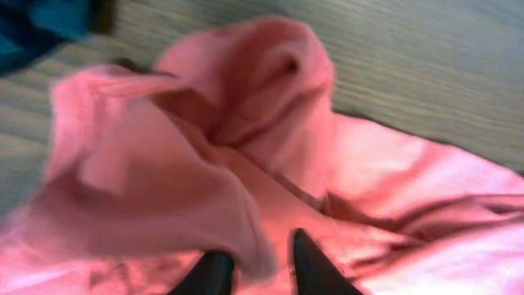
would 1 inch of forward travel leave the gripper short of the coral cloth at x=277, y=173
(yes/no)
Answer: Yes.
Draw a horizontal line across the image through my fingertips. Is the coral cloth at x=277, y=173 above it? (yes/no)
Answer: Yes.
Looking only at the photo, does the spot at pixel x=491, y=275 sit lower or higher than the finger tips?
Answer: Lower.
